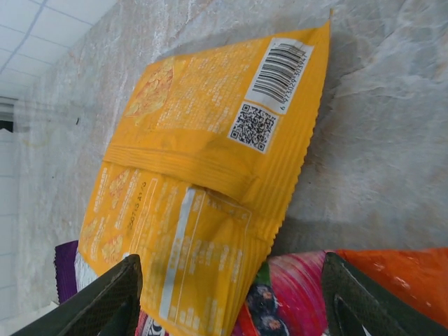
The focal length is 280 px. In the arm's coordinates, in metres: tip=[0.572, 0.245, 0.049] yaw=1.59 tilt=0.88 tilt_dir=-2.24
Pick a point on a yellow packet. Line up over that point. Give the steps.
Yellow packet: pixel (203, 161)
Spot straight below the gripper: (232, 268)
Error right in the image ≈ -0.010 m
Error up in the image ≈ 0.038 m
Image right, in the arm's axes = (cos(yaw), sin(yaw)) = (cos(1.59), sin(1.59)) = (-0.019, 1.000)
Image up, in the arm's axes = (-sin(yaw), cos(yaw)) = (-1.000, -0.019)
Move = error right · image right + error up · image up = -0.010 · (-0.019, 1.000) + 0.038 · (-1.000, -0.019) = (-0.038, -0.011) m
Target = tip + move = (0.572, 0.245) + (-0.038, -0.011) = (0.534, 0.234) m
Distance to move = √((-0.038)² + (-0.011)²) = 0.040 m
Already lined up (within 0.02 m)? 0.040 ≥ 0.02, so no
